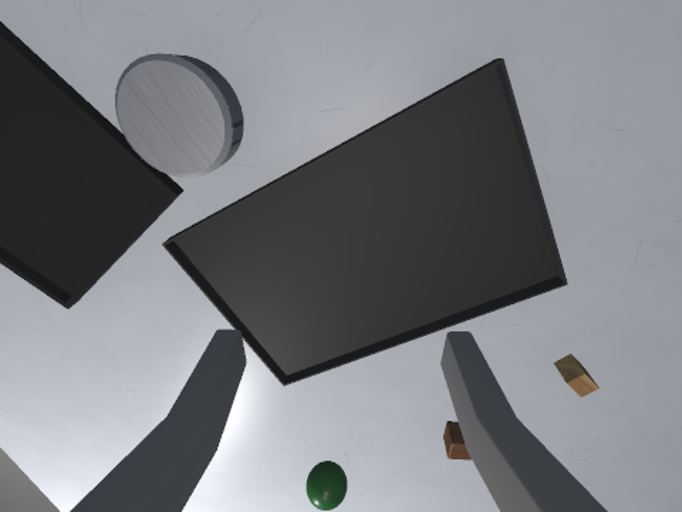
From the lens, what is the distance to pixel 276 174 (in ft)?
0.985

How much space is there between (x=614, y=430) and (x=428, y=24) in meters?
0.513

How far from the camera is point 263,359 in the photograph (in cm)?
38.5

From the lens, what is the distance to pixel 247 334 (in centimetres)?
37.8

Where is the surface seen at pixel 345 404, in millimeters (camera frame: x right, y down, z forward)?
(8, 189, 434)

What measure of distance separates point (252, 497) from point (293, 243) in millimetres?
465

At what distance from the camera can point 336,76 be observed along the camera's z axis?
26.1cm

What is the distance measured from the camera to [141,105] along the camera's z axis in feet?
0.815

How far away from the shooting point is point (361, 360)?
39.7 centimetres

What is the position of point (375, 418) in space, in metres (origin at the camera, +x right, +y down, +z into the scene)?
(0.047, 0.211, 0.443)

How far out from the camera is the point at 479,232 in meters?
0.308

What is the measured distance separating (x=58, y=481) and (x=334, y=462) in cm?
45.7

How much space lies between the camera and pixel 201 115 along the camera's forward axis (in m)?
0.248

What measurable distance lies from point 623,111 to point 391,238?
203mm

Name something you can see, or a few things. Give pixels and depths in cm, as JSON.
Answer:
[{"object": "block", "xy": [576, 376], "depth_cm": 35.0}, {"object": "ball", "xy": [326, 485], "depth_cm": 44.8}, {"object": "cube", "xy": [455, 441], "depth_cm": 41.1}, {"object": "can", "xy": [179, 114], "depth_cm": 24.9}, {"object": "tray", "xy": [382, 235], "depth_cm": 31.7}]
